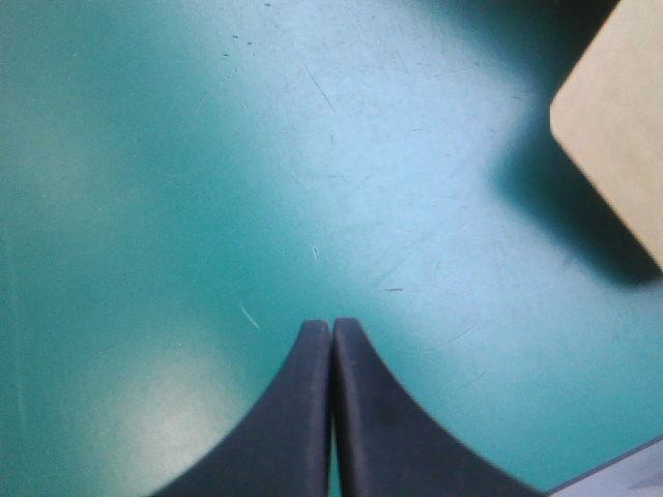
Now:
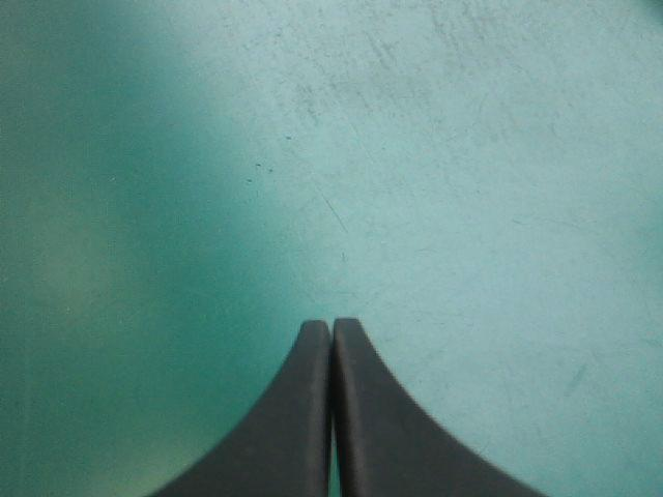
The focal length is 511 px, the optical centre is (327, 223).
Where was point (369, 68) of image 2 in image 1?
out of view
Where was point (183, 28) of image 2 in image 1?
out of view
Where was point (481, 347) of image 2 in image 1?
[472, 228]
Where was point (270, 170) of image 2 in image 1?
[249, 43]
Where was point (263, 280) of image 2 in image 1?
[246, 164]
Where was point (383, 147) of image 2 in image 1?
[374, 14]
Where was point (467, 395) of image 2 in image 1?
[457, 274]
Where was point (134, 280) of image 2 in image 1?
[108, 166]
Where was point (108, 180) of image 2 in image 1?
[69, 57]
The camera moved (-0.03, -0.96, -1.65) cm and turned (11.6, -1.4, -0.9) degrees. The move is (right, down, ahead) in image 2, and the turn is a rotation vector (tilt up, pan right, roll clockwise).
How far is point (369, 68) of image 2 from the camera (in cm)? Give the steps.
Match in image 1: out of view, so can't triangulate
Depth by eye: about 38.2 cm
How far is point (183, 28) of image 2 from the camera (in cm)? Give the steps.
Match in image 1: out of view, so can't triangulate
Depth by eye: about 41.3 cm
